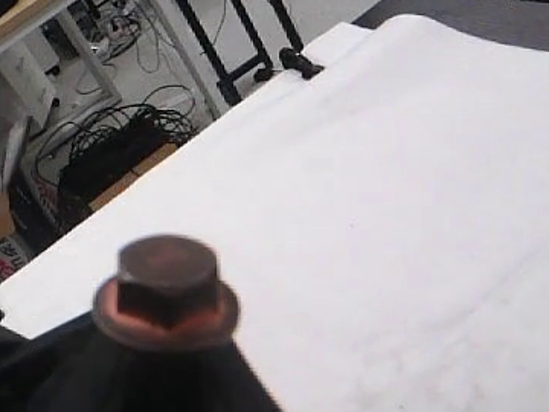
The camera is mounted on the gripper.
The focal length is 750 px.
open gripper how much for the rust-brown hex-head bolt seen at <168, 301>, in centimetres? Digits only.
1.9
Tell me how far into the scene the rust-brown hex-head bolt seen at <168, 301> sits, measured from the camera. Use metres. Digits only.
0.098
